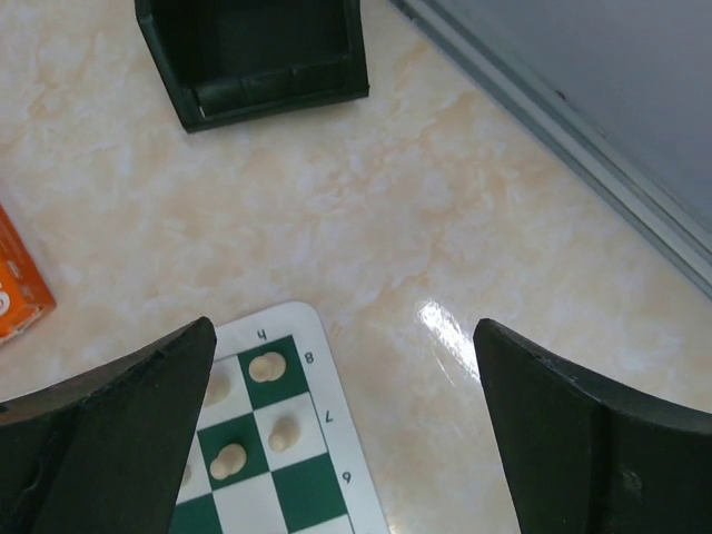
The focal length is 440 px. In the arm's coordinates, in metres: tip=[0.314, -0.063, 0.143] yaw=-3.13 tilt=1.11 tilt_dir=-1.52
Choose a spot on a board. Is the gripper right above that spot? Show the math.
Board: at (313, 488)
Where the gripper would land: (362, 350)
Offset right in the image ≈ -0.029 m
Offset up in the image ≈ -0.082 m
Image right, in the arm's axes = (cos(yaw), sin(yaw)) = (cos(-3.13), sin(-3.13)) = (-1.000, -0.012)
Image up, in the arm's axes = (-sin(yaw), cos(yaw)) = (0.012, -1.000)
Move = offset right * image right + offset up * image up = -0.029 * (-1.000, -0.012) + (-0.082) * (0.012, -1.000) = (0.028, 0.082) m
Goal = tip + move = (0.314, -0.063) + (0.028, 0.082) = (0.342, 0.019) m
Distance to move = sqrt(0.028^2 + 0.082^2) = 0.087 m
Lined up (within 0.02 m)? 0.087 >= 0.02, so no
